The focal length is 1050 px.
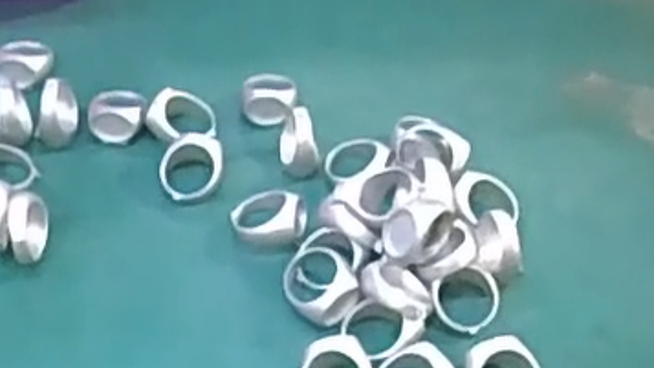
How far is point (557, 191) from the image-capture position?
41.8 cm

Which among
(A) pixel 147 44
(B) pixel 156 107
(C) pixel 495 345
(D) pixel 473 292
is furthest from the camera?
(A) pixel 147 44

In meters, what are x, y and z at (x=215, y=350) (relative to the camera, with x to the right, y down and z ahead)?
(-0.038, 0.057, 0.359)

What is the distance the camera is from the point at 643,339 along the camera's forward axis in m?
0.372

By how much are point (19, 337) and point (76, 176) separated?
0.077 meters

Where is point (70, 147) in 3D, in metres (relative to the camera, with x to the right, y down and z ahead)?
(-0.105, -0.015, 0.425)

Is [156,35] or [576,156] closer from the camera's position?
[576,156]

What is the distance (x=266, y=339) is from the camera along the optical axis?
36.1 cm

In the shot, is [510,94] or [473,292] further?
[510,94]

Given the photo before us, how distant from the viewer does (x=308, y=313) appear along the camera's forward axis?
36.5 centimetres

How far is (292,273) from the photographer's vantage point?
14.85 inches

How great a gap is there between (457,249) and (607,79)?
0.450 ft

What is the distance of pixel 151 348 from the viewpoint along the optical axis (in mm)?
360

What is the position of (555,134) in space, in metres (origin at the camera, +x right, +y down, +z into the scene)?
(0.094, -0.020, 0.440)

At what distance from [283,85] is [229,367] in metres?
0.138

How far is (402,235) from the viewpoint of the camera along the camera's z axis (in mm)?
364

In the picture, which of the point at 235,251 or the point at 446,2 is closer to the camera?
the point at 235,251

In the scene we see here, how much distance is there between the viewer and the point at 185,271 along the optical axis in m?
0.382

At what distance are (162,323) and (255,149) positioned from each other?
92mm

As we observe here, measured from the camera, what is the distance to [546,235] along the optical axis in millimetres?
404

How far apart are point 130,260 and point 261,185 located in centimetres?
6.2

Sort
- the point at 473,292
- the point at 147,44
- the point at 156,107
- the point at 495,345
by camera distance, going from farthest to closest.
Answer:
the point at 147,44 > the point at 156,107 > the point at 473,292 > the point at 495,345

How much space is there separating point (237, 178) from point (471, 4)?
155 mm
